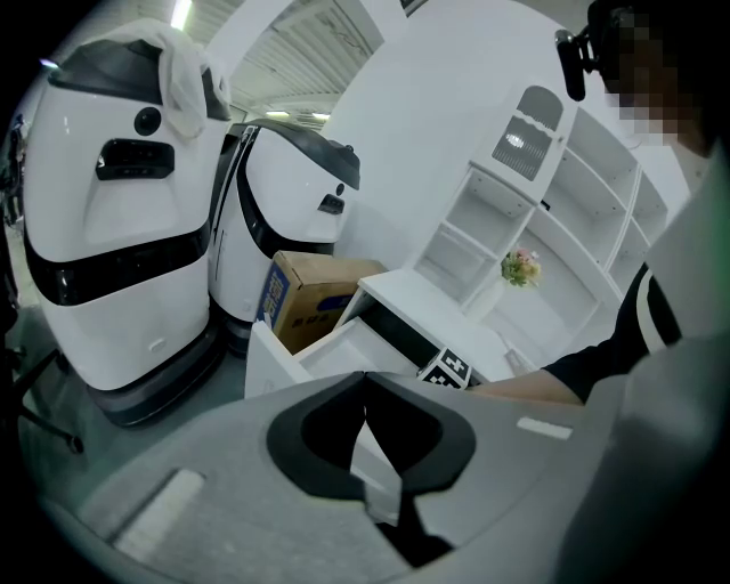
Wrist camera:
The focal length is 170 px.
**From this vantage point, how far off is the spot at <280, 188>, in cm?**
approx. 50.5 cm

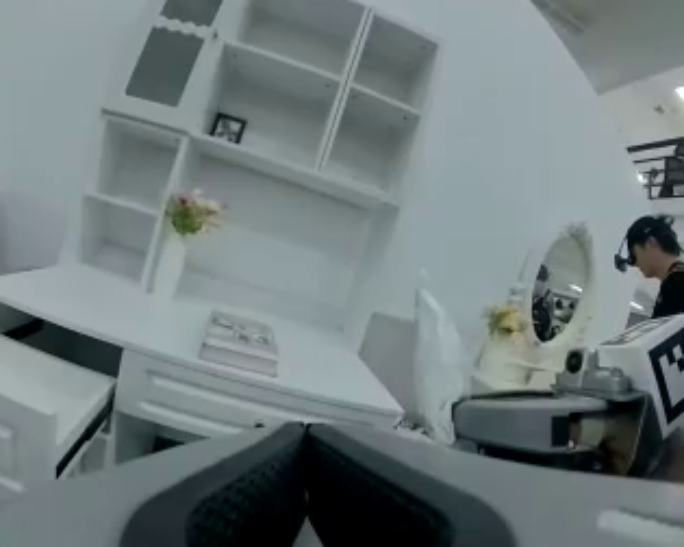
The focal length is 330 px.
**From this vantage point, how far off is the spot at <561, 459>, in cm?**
approx. 18.2 cm

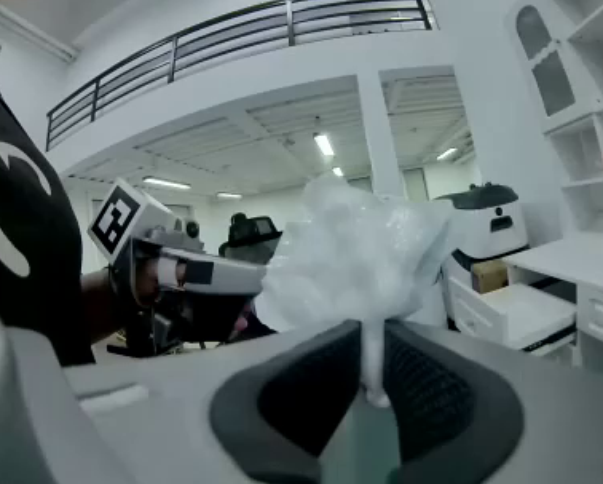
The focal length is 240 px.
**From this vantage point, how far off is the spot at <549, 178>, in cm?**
approx. 91.7 cm

